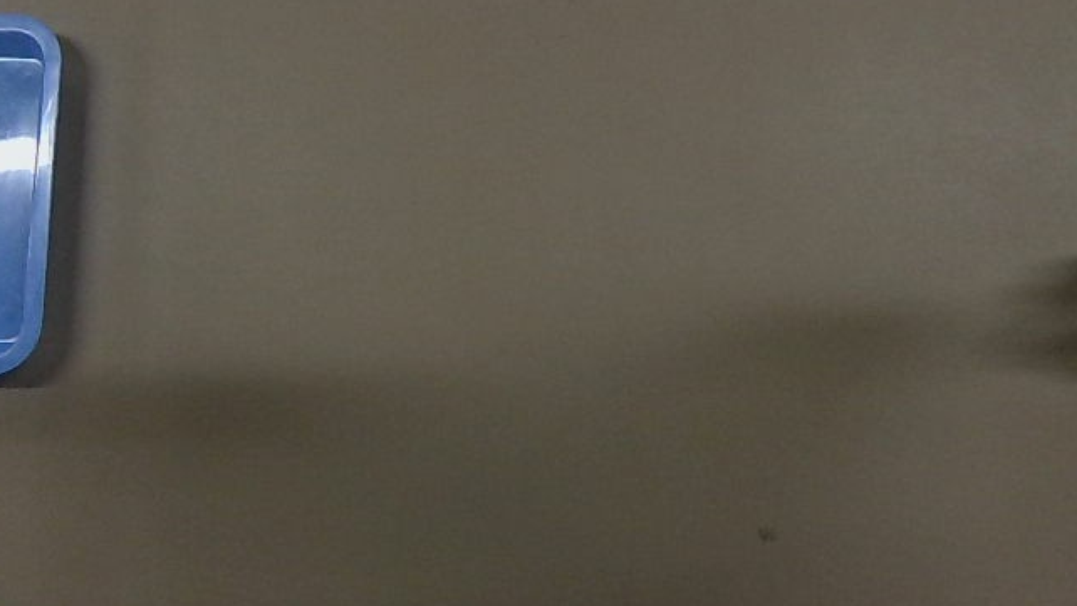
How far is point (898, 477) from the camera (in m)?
0.857
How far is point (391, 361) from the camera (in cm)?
85.9
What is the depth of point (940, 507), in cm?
85.6
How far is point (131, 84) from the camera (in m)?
0.889
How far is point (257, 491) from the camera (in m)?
0.849
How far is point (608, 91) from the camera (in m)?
0.896
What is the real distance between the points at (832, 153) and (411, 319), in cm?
34.8
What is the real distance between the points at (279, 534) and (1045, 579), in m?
0.568
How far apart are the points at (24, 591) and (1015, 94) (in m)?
0.829
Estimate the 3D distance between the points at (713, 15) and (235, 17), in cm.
37.5
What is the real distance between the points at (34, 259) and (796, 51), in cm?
59.6
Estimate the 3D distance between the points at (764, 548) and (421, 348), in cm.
29.4
